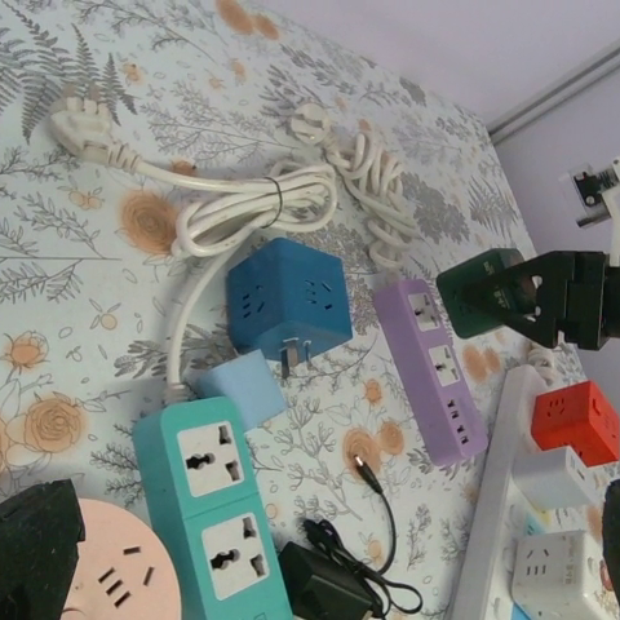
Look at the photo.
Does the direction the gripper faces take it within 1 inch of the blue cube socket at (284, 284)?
nope
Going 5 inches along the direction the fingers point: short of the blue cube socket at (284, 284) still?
yep
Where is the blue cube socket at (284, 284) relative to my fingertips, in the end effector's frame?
left 1.2 inches, down 2.3 inches, forward 9.4 inches
